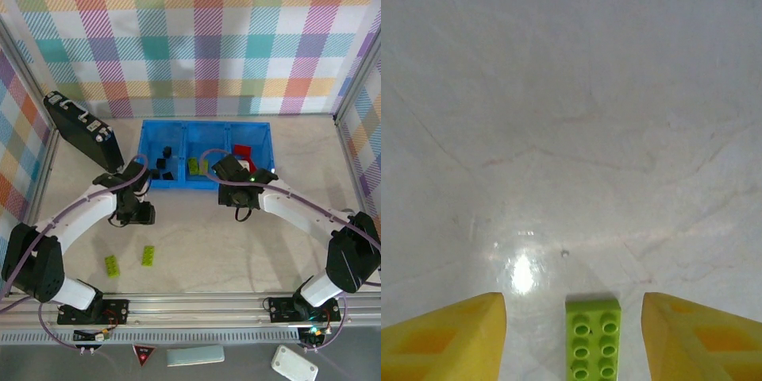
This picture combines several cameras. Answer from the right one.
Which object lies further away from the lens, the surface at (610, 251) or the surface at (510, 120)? surface at (610, 251)
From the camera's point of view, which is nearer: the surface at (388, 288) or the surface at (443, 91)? surface at (443, 91)
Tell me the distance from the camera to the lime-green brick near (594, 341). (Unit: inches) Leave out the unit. 7.0
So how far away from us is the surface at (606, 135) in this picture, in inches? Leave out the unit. 6.1
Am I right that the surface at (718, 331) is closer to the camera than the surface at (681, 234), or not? yep
